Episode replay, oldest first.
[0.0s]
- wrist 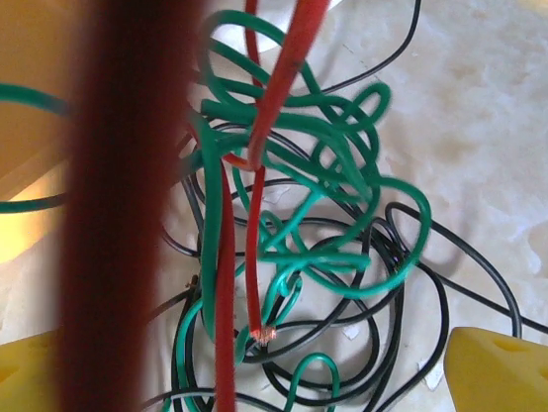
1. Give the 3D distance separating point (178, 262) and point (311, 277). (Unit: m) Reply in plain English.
Going straight from point (178, 262) to point (311, 277) covers 0.06 meters.
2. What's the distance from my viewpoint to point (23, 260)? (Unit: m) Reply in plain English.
The range from the camera to point (23, 260) is 0.18 meters.
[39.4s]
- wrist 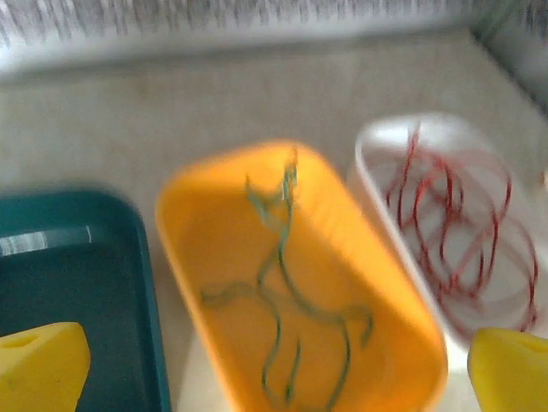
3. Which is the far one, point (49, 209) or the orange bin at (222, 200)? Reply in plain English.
In terms of distance to the camera, between point (49, 209) and the orange bin at (222, 200) the larger belongs to the orange bin at (222, 200).
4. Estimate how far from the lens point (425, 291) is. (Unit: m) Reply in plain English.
From the lens, point (425, 291) is about 0.31 meters away.
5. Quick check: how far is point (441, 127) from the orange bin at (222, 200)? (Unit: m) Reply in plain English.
The distance from point (441, 127) to the orange bin at (222, 200) is 0.25 meters.
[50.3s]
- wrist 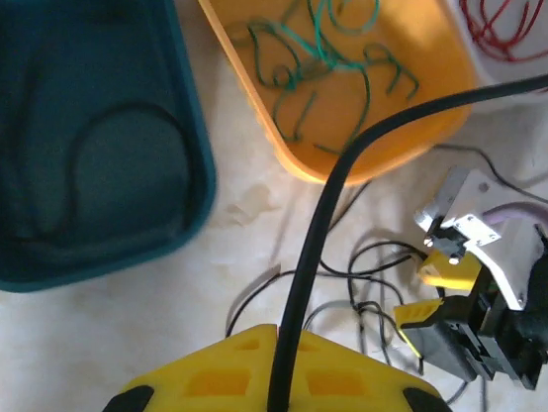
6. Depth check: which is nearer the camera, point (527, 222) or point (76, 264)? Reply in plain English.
Of point (527, 222) and point (76, 264), the shallower in depth is point (527, 222).
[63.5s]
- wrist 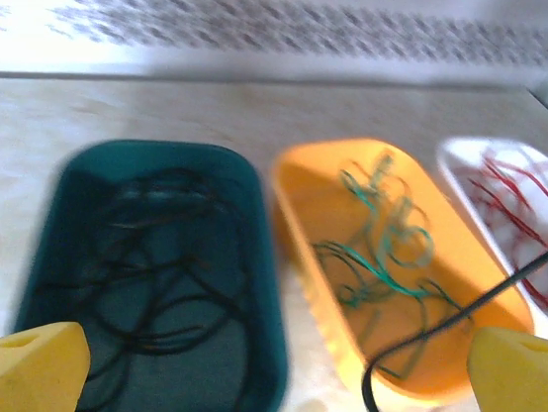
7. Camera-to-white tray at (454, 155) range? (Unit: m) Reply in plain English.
The distance between the lens and the white tray at (454, 155) is 0.46 meters.
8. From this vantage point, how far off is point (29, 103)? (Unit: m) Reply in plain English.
Point (29, 103) lies at roughly 0.44 meters from the camera.
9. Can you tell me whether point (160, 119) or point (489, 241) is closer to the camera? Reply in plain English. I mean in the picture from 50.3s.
Out of point (160, 119) and point (489, 241), closest to the camera is point (489, 241).
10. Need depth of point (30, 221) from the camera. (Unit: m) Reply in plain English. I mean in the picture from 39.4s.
From the lens, point (30, 221) is about 0.30 meters away.
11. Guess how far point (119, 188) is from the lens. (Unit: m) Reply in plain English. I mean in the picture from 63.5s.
Point (119, 188) lies at roughly 0.36 meters from the camera.
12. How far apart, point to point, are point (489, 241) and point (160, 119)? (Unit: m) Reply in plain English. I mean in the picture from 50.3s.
The direct distance between point (489, 241) and point (160, 119) works out to 0.25 meters.
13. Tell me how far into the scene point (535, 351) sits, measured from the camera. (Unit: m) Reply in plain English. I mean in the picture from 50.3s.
The range from the camera to point (535, 351) is 0.24 meters.
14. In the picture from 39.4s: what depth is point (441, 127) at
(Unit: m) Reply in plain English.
Point (441, 127) is at a depth of 0.43 meters.
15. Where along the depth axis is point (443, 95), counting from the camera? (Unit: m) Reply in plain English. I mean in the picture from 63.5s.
The depth of point (443, 95) is 0.64 meters.
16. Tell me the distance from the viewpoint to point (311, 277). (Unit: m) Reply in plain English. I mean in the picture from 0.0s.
The camera sees point (311, 277) at a depth of 0.19 meters.
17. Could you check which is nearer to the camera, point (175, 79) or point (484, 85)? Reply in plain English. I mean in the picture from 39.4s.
Point (175, 79) and point (484, 85) differ in depth, and the closer of them is point (175, 79).
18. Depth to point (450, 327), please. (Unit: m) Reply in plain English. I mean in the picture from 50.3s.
Point (450, 327) is at a depth of 0.24 meters.
